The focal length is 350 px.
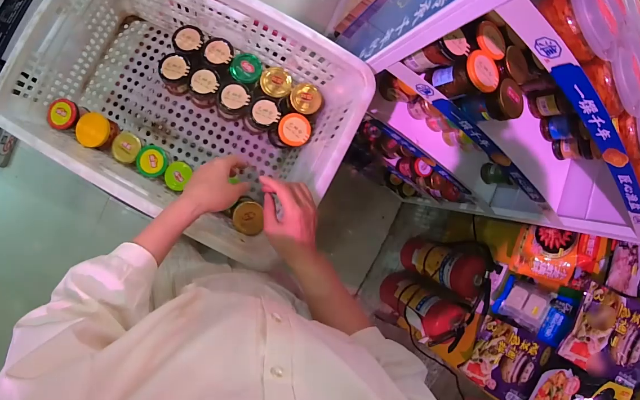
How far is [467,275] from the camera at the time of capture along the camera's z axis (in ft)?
3.072

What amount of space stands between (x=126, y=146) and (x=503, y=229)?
1.144 metres

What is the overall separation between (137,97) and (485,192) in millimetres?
1006

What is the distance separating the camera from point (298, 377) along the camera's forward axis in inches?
9.74

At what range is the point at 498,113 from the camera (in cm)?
52.0

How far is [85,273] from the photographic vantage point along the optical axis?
294 mm

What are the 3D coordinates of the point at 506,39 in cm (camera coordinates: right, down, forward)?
(34.3, -26.6, 49.5)

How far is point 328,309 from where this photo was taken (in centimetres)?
46.2

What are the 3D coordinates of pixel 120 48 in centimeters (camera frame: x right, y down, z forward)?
(-45.2, -36.4, 66.2)

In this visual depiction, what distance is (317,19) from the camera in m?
1.263

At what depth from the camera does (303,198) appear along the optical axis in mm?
479

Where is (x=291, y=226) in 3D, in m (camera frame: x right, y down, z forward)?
(-0.038, 0.036, 0.466)

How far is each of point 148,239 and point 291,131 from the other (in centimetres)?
38.9

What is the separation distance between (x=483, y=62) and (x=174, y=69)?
551mm

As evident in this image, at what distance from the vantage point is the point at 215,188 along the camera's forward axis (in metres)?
0.426

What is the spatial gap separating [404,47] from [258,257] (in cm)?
38.9

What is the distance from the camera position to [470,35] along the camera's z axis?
462 mm
